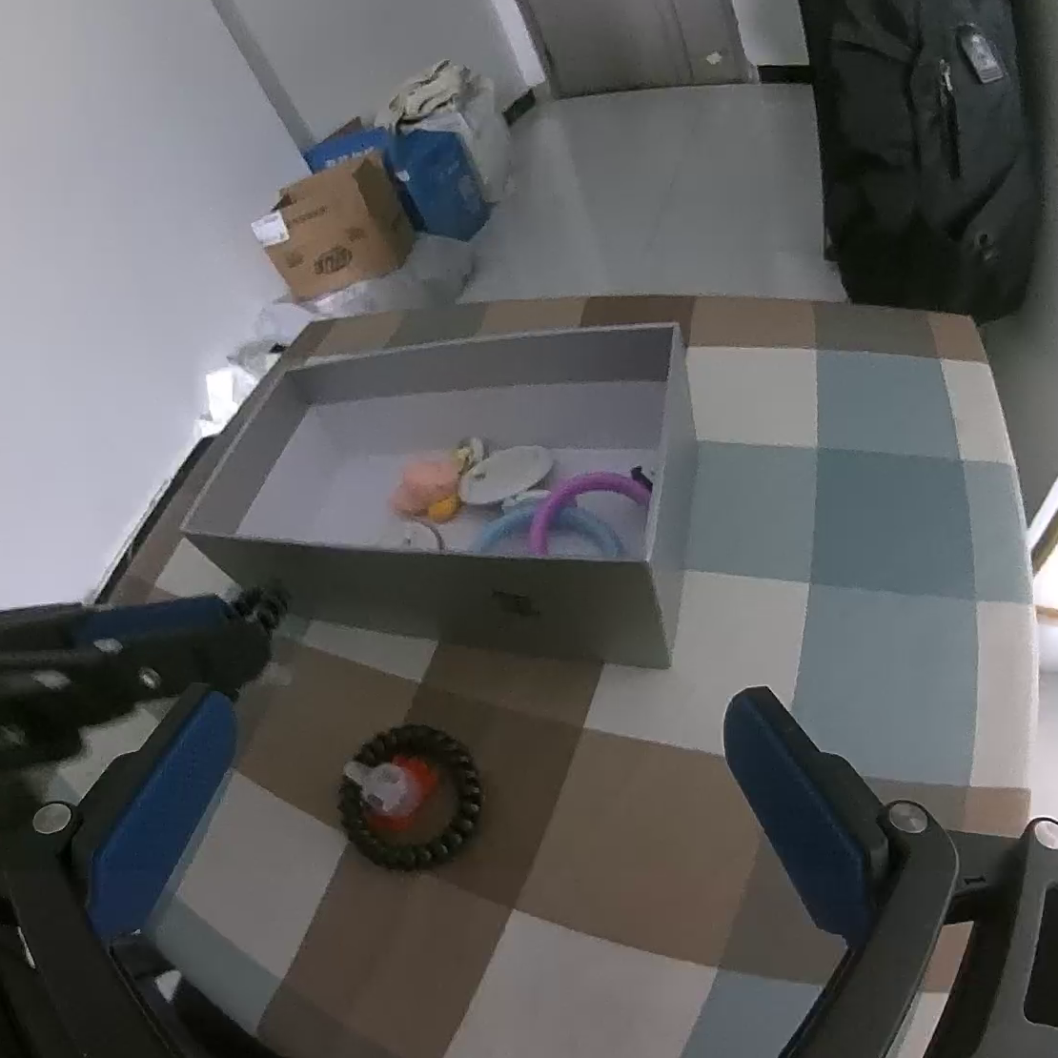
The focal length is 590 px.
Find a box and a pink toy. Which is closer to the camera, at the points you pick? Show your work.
Box: at (336, 229), depth ≈ 103.3 cm
Pink toy: at (427, 482), depth ≈ 24.1 cm
Depths: 24.1 < 103.3
Closer to the camera: pink toy
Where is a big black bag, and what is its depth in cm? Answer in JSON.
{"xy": [930, 186], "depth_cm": 25.7}
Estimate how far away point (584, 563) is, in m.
0.14
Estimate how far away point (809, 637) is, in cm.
16.5
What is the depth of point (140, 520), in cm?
101.1
